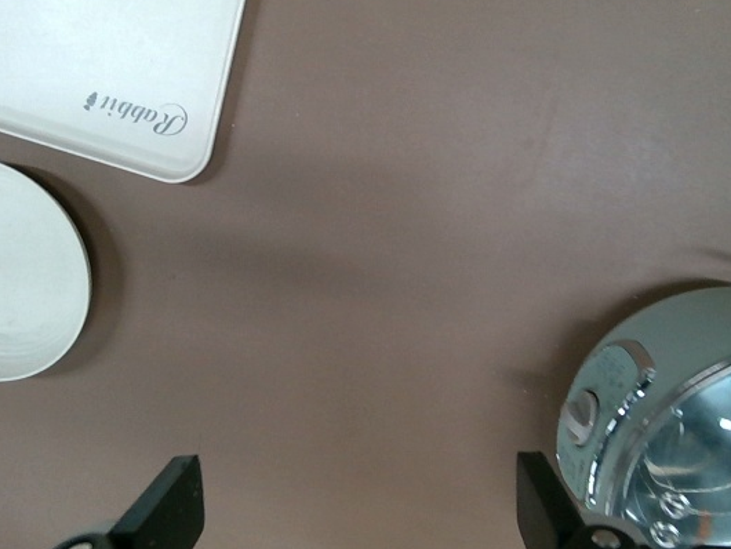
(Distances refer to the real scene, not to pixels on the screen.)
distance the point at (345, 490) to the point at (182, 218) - 0.288 m
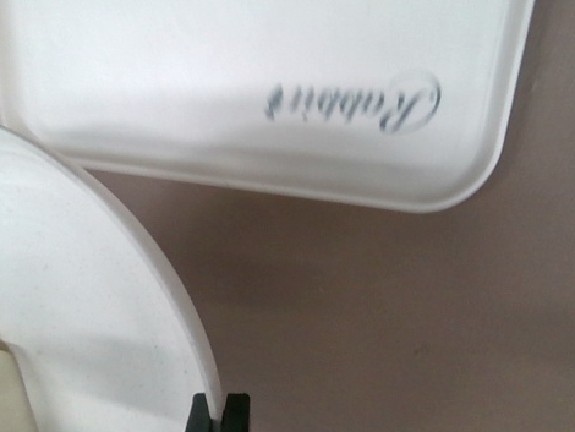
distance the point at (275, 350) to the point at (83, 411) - 0.139 m
